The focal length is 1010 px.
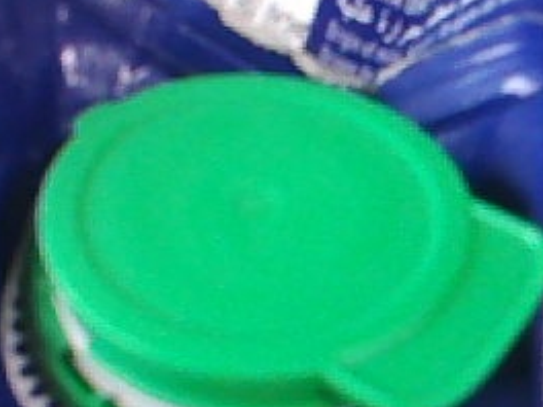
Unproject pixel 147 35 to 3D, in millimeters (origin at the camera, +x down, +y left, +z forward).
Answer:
(-13, 9, 76)

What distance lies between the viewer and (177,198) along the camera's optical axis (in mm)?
67

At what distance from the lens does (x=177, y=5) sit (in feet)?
0.26

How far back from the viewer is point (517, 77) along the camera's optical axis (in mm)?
74

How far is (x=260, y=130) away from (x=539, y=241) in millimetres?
20

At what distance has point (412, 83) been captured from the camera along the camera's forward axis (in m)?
0.08

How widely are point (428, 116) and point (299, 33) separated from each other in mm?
13

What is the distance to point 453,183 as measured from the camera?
0.07 metres

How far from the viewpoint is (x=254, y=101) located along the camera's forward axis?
7.2 centimetres

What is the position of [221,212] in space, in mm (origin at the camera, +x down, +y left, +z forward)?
(1, 3, 66)

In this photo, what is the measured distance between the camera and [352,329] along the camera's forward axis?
0.06 m

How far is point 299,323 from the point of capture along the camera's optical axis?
0.203ft

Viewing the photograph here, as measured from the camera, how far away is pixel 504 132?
0.07m

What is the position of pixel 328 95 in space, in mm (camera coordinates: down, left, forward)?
(-8, -4, 73)
